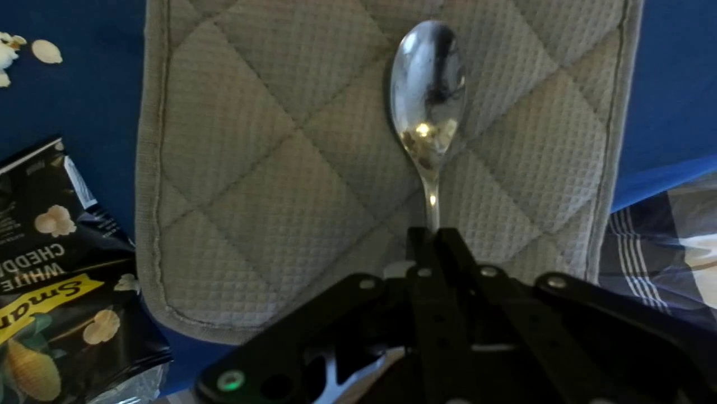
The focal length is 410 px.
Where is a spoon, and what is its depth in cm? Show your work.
Pixel: (427, 96)
Edge pixels: (394, 126), (456, 128)
Span in pixels = sqrt((456 - 394)^2 + (128 - 126)^2) = 62 px
True span: about 2.6 cm
Distance from the camera = focal length * true span / span in pixels = 410 * 2.6 / 62 = 17.2 cm
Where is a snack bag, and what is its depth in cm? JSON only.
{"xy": [80, 337], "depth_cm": 21.7}
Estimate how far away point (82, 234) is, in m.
0.258
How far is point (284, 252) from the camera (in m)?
0.168
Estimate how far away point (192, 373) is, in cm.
30.1
